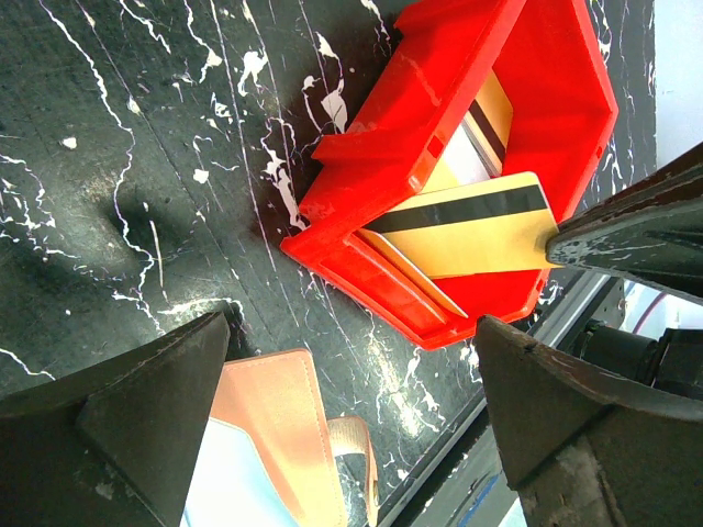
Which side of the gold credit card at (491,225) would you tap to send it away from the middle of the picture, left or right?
left
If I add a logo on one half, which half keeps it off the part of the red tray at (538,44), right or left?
left
